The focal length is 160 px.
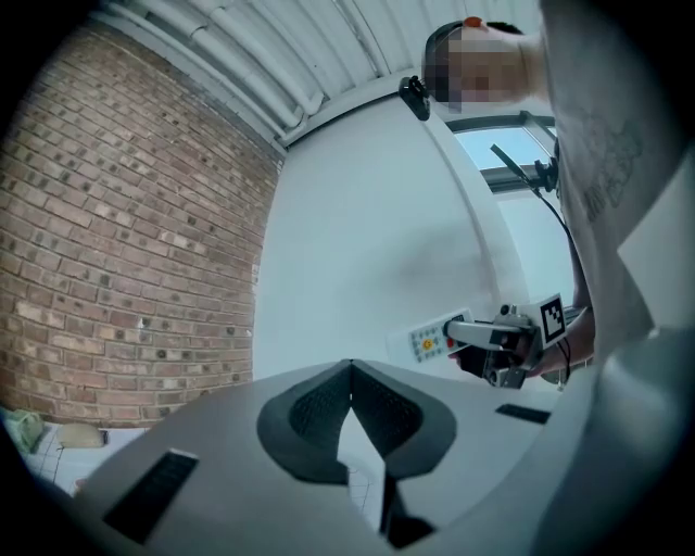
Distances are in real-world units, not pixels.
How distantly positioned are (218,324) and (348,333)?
0.61 m

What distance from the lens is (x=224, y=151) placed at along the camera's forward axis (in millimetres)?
694

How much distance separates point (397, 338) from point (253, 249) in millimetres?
940

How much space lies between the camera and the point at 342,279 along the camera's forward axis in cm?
62.1

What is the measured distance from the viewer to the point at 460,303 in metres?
0.42

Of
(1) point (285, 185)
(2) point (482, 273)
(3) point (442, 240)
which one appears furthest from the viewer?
(1) point (285, 185)

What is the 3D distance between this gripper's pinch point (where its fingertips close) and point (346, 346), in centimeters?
46.9

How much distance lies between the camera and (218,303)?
66.1 cm

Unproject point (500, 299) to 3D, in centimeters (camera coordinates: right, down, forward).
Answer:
(42.2, 5.2, 35.6)

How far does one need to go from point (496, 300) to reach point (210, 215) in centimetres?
120.1

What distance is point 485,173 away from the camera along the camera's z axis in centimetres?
66.9

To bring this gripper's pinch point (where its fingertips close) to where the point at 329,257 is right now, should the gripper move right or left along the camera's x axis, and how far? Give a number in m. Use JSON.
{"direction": "left", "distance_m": 0.082}

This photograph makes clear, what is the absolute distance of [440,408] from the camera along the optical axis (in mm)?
46

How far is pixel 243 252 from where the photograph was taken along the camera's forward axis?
819mm

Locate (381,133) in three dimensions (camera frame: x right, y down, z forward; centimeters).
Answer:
(19.9, -85.7, 75.3)

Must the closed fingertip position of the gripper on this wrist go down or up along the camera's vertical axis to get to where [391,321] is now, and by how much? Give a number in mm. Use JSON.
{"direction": "down", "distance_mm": 78}

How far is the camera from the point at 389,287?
0.53 m

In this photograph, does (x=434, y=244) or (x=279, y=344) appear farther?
(x=279, y=344)

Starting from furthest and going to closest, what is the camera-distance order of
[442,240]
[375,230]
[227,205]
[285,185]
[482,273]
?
1. [285,185]
2. [227,205]
3. [375,230]
4. [442,240]
5. [482,273]

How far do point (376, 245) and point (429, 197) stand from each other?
11.00 inches

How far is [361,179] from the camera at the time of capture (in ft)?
2.35

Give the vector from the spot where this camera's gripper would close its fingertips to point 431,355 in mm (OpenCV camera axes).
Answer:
(113, 55, 100)

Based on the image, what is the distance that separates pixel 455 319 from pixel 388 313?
30.8cm

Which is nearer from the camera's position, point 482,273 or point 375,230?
point 482,273

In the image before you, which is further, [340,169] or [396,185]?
[340,169]

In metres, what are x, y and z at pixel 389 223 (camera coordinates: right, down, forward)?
(0.159, -0.217, 0.591)

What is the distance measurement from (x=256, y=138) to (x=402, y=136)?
105.0 centimetres
